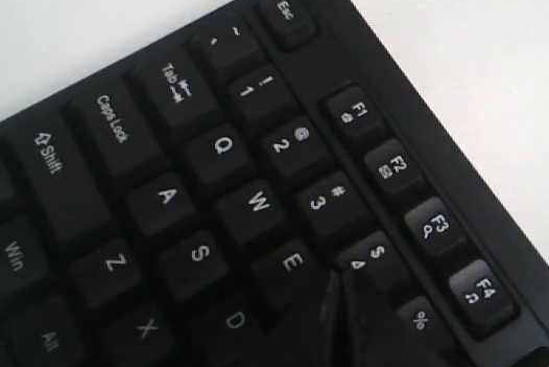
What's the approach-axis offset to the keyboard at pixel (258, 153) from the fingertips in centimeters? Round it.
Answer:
3 centimeters.
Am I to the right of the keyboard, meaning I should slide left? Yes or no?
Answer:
Yes.
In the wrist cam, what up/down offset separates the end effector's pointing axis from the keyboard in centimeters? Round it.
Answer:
Up: 3 centimeters.
